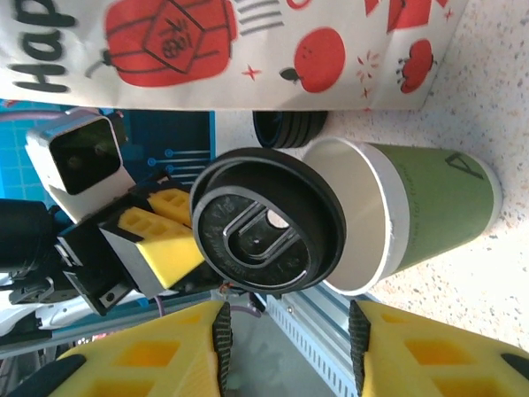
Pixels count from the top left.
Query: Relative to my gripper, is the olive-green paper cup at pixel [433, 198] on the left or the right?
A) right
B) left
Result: A
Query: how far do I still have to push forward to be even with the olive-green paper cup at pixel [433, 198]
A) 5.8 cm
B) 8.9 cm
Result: B
